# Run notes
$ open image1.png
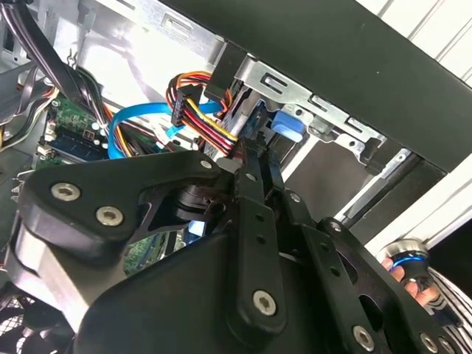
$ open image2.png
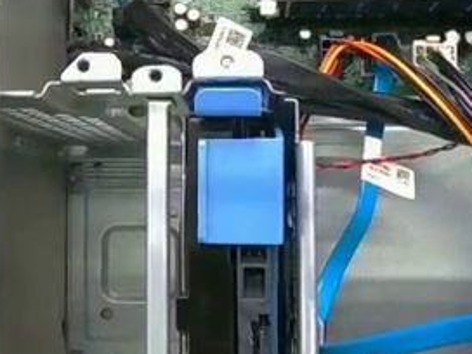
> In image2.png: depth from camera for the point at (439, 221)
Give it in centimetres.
32.9
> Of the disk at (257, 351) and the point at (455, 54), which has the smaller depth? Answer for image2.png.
disk at (257, 351)
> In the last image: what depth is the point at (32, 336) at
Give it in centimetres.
25.8
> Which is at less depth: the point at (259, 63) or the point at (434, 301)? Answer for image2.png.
point at (259, 63)
